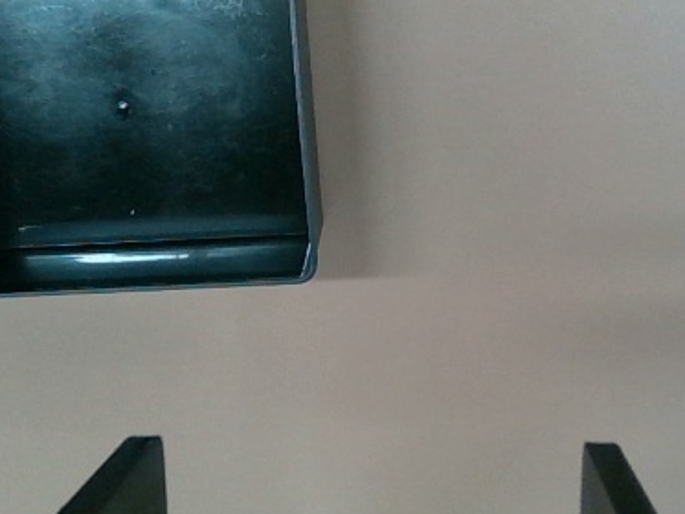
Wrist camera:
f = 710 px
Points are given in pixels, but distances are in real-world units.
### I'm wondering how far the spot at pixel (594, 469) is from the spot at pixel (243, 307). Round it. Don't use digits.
fifty centimetres

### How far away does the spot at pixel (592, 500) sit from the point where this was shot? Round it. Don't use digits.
fourteen centimetres

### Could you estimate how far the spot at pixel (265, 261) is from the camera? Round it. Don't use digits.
fifty-seven centimetres

